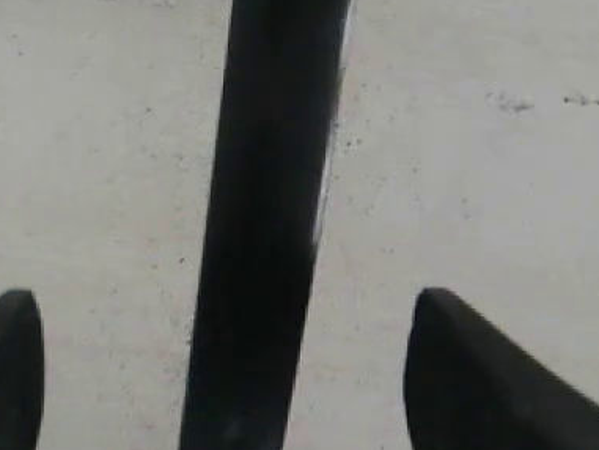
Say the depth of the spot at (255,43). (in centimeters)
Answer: Around 11.8 cm.
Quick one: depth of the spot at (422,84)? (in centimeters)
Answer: Around 18.6 cm.
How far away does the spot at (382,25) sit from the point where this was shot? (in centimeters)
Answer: Around 18.2 cm.
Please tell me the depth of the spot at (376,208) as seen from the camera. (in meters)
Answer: Around 0.194 m.
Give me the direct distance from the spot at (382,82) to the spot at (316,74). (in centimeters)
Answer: Around 7.0 cm.
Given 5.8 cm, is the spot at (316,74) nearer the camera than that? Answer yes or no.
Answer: No.
